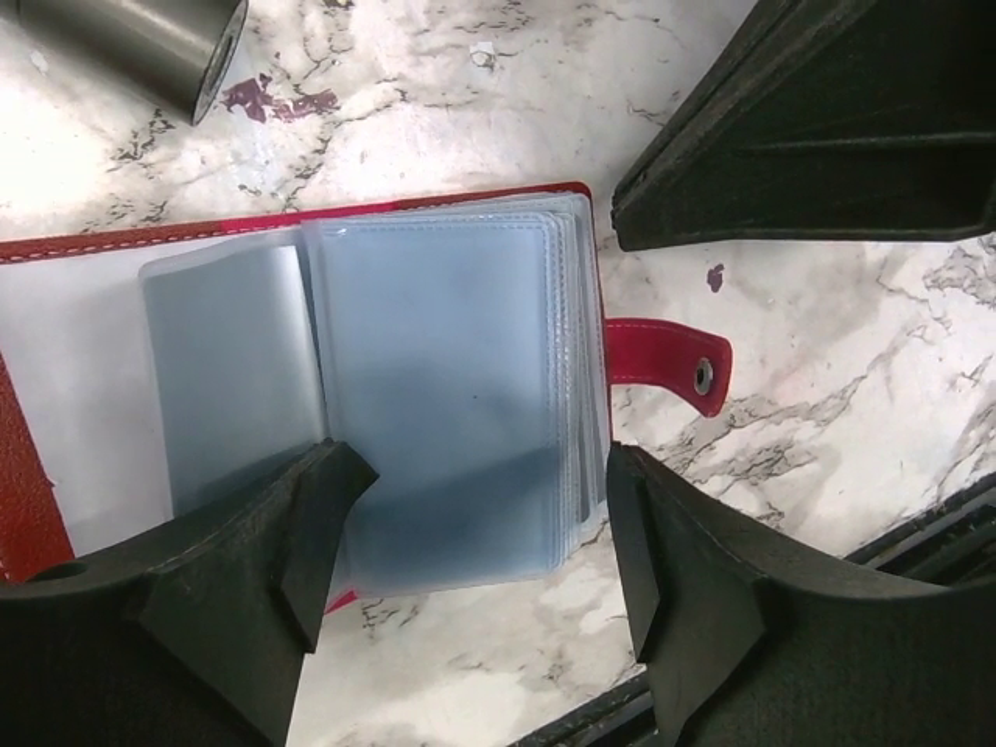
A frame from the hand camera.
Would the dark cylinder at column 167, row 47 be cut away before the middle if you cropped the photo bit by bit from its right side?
no
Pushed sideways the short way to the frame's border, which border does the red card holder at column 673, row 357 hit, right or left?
right
